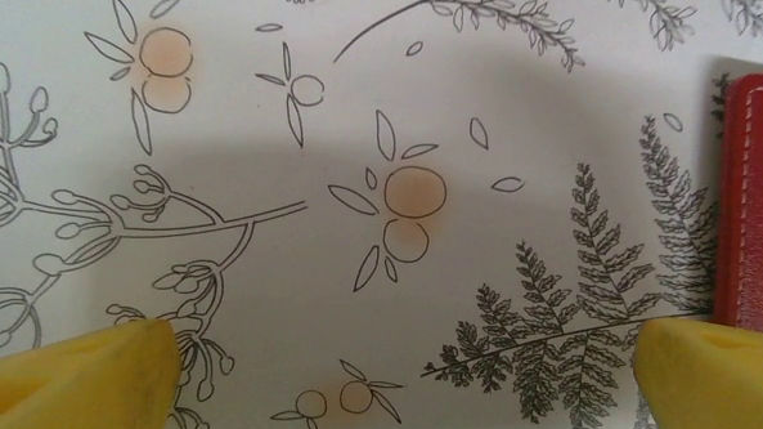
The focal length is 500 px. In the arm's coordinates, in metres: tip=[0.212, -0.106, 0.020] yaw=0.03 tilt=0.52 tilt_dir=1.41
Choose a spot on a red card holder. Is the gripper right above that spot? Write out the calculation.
Red card holder: pixel (762, 102)
Going straight down, the gripper lands at: (420, 324)
Gap right in the image ~ 0.072 m
Gap up in the image ~ 0.045 m
Image right, in the arm's axes = (cos(yaw), sin(yaw)) = (cos(0.03), sin(0.03)) = (1.000, 0.030)
Image up, in the arm's axes = (-sin(yaw), cos(yaw)) = (-0.030, 1.000)
Move = gap right * image right + gap up * image up = 0.072 * (1.000, 0.030) + 0.045 * (-0.030, 1.000) = (0.071, 0.047) m
Goal = tip + move = (0.212, -0.106) + (0.071, 0.047) = (0.283, -0.059) m
Distance to move = sqrt(0.071**2 + 0.047**2) = 0.085 m
Lined up (within 0.02 m)? 0.085 >= 0.02, so no
